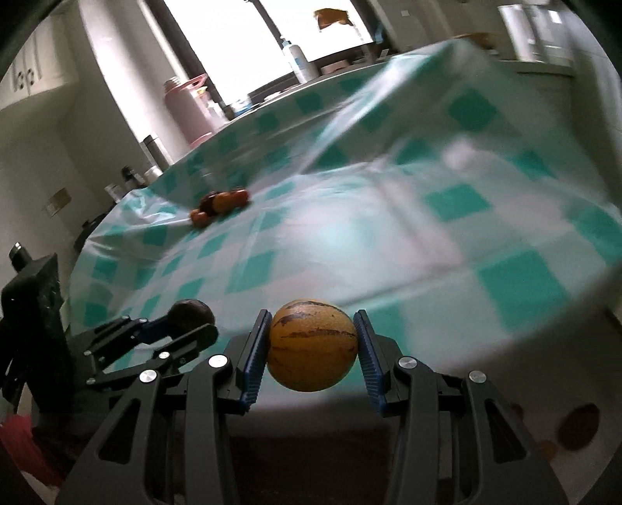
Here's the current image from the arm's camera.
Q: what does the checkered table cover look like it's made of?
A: shiny plastic or vinyl
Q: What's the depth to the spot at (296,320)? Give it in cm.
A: About 10 cm
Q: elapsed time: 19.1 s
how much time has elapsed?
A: 19.1 s have elapsed.
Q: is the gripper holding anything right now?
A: Yes, it has a round yellow-orange fruit with dark streaks between its fingers.
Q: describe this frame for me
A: A tilted wrist-cam view of a kitchen where a black gripper holds a round yellow-orange fruit in front of a green and white checkered table cover, with small reddish round items on it and a bright window behind.
